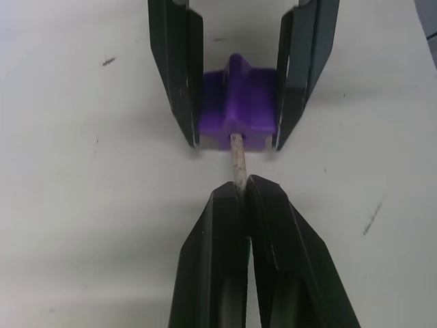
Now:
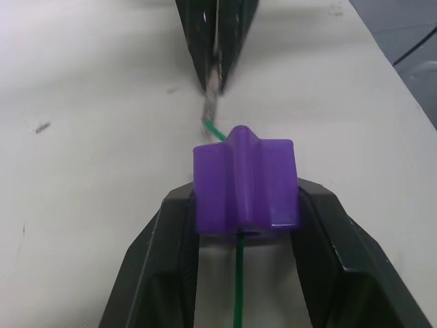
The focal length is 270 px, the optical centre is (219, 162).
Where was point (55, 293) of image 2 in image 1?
[116, 195]
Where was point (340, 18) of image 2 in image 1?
out of view
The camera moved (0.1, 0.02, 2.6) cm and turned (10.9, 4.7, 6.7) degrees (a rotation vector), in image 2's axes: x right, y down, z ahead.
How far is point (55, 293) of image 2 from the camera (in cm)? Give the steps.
Match in image 1: (116, 195)
Lens distortion: small
Corrected for the turn = (116, 195) rotated by (-10.9, -4.7, -6.7) degrees = (92, 266)
Shift in x = 92 - 55 = 37 px
Pixels from centre = 92 - 219 = -127 px
Depth = (focal length · move right - pixels from centre · move ahead) / shift = (270 · 0.1 - (-127) · 2.6) / 37 = (27 - (-330.2)) / 37 = 357.2 / 37 = 9.7 cm
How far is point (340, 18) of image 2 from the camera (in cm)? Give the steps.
Match in image 1: out of view, so can't triangulate
Depth by eye ≈ 14.2 cm
